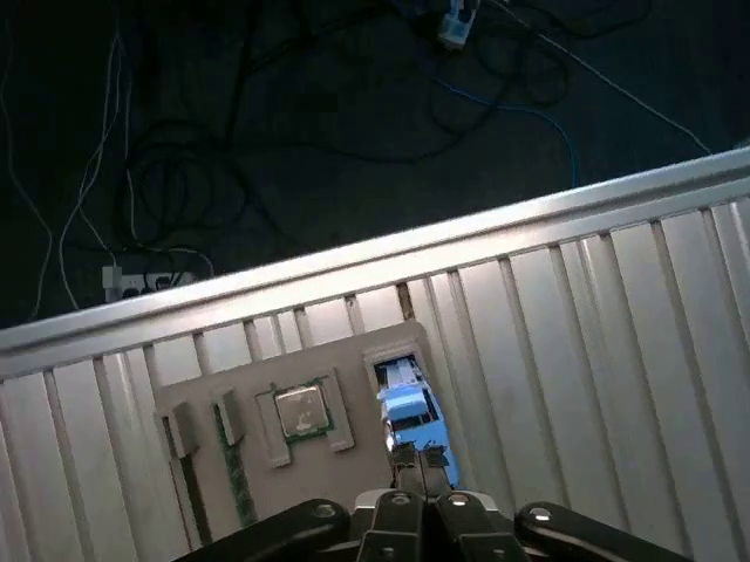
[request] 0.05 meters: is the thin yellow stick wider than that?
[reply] This photo doesn't show any thin yellow stick.
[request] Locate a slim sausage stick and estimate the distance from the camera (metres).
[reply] I don't see a slim sausage stick.
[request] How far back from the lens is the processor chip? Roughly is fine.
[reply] About 0.33 meters from the camera.
